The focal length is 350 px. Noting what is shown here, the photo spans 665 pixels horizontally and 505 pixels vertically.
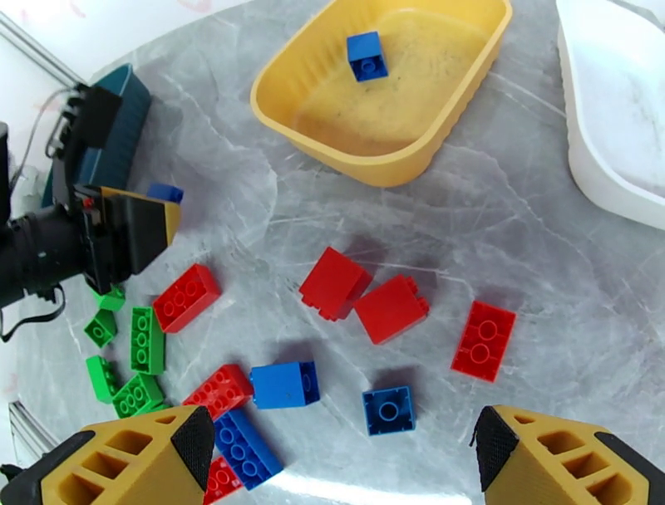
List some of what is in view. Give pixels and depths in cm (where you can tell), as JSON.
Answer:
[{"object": "small blue brick", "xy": [389, 409], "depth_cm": 22.2}, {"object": "white tray", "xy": [598, 150]}]

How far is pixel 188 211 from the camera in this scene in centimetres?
33.2

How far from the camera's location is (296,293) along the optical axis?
0.909ft

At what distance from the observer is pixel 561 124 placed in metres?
0.25

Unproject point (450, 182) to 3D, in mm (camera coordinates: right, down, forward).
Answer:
(87, -57, 264)

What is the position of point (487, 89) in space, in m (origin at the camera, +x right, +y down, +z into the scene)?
(0.135, -0.152, 0.275)

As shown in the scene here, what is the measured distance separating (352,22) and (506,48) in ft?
0.53

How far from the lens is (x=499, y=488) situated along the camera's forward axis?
0.07 meters

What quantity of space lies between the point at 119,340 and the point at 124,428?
32.2 cm

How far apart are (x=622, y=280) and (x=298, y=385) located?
0.26 m

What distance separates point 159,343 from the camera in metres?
0.29

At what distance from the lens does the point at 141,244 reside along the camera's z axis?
0.23m

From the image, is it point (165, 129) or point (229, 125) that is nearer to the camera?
point (229, 125)

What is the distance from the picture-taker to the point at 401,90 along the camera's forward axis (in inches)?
11.57

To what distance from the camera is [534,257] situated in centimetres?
23.2

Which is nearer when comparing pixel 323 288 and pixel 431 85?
pixel 323 288

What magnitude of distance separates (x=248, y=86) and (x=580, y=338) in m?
0.41

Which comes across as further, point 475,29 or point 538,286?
point 475,29
